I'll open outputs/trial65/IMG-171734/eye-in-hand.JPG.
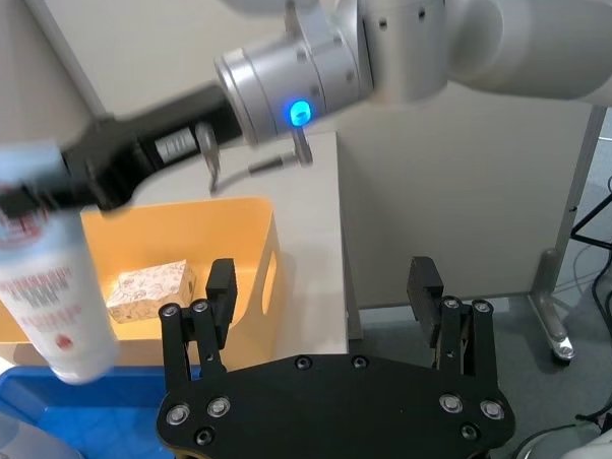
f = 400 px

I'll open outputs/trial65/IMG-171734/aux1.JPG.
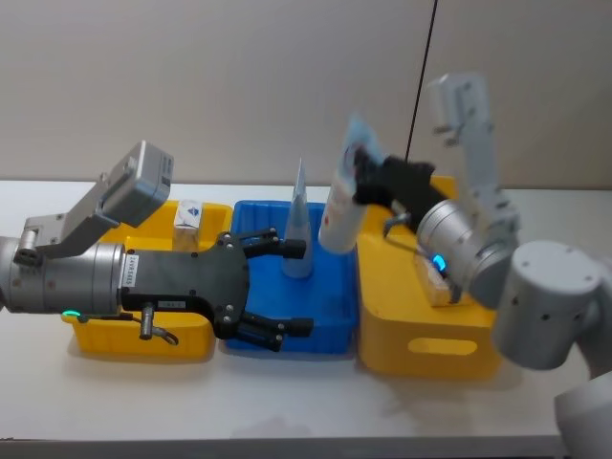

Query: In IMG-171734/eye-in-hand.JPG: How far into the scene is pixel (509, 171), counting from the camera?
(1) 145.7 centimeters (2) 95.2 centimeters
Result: 2
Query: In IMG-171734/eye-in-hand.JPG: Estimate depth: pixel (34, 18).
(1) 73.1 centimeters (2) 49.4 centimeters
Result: 1
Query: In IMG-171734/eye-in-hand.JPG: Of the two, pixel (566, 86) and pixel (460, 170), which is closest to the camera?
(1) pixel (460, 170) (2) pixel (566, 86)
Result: 2
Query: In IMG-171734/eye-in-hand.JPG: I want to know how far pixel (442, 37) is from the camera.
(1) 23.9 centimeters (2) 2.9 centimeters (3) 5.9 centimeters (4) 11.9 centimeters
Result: 1
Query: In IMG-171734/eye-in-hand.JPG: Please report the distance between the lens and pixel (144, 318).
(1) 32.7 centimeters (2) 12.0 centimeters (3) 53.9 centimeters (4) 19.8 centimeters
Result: 3
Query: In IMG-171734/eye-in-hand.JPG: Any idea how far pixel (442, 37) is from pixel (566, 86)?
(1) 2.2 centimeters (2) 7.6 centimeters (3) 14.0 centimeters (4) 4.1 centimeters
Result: 3
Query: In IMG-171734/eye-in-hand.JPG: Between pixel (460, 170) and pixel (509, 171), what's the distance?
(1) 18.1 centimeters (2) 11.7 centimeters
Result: 2
